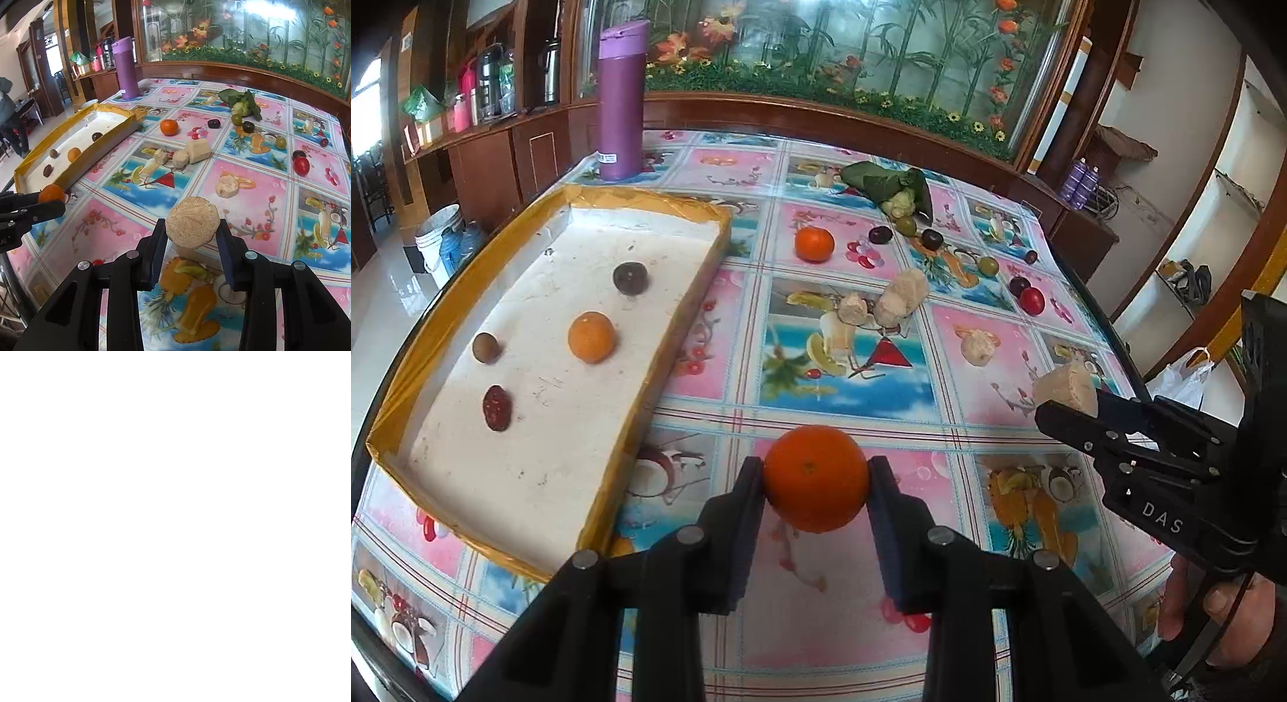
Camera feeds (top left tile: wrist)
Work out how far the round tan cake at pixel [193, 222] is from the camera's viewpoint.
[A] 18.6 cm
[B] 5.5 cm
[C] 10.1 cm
C
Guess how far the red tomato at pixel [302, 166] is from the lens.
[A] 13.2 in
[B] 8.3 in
B
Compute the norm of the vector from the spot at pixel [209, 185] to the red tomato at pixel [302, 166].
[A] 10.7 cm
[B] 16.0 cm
B
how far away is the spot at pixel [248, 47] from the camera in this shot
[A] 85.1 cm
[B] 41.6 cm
A
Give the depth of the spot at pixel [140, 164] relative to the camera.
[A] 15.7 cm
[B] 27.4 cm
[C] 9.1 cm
B
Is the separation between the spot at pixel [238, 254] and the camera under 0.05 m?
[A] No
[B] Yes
A
